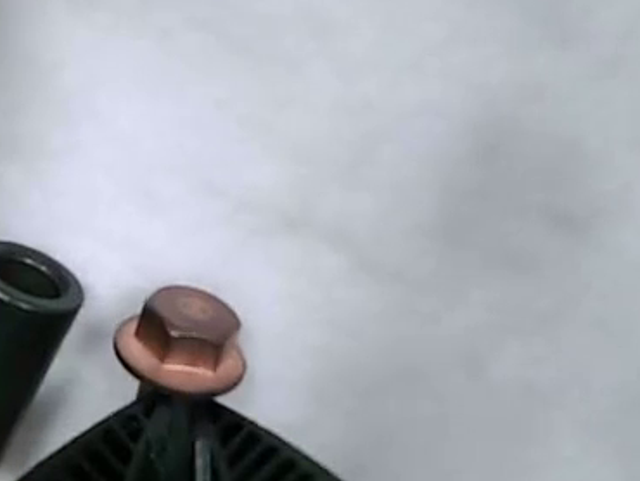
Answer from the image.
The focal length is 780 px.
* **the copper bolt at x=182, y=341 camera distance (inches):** 4.4
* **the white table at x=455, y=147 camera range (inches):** 4.6
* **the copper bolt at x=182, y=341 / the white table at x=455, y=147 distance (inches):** 1.9
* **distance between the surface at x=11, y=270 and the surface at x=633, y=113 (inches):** 3.6
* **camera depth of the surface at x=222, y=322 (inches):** 4.6
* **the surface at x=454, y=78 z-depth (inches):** 4.5
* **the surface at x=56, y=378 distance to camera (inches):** 4.8
